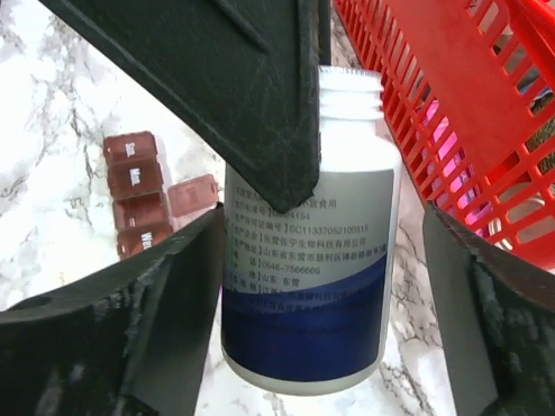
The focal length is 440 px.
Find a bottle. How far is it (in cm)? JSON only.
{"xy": [308, 271], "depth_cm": 10.7}
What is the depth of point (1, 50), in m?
0.41
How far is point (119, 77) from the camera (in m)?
0.42
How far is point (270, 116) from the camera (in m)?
0.10
